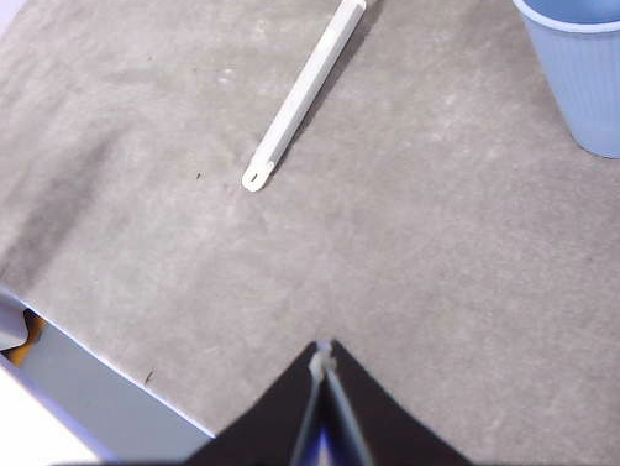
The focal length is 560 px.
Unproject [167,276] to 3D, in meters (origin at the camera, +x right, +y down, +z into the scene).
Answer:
(-0.102, 0.031, 0.401)

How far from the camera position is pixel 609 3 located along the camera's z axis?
0.264m

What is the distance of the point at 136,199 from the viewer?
457 mm

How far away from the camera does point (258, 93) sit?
0.444m

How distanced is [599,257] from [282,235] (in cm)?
18.8

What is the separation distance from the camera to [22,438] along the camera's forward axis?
393 mm

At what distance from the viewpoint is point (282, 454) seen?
0.075 meters

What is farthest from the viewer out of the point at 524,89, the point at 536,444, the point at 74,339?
the point at 74,339

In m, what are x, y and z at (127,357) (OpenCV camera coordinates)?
(-0.125, 0.086, 0.384)

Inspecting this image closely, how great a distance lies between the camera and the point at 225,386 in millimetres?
336

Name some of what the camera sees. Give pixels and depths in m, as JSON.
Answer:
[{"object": "cup brush", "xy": [309, 77], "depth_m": 0.400}]

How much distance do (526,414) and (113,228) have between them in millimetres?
339

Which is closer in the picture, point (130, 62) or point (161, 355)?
point (161, 355)

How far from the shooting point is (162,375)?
36.3 cm

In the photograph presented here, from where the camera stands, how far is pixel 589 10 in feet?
0.878

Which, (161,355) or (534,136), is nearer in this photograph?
(534,136)

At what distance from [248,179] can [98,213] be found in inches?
6.08

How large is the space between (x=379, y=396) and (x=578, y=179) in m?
0.242
